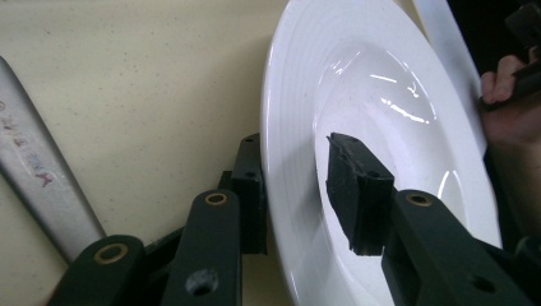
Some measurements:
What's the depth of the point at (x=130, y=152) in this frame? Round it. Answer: Looks like 9 cm.
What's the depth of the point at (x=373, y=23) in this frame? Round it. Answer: Looks like 16 cm.
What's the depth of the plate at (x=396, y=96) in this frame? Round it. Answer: Looks like 18 cm.
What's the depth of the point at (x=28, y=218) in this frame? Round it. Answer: Looks like 7 cm.
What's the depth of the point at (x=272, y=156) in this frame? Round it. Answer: Looks like 8 cm.
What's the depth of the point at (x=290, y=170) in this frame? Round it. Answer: Looks like 8 cm.
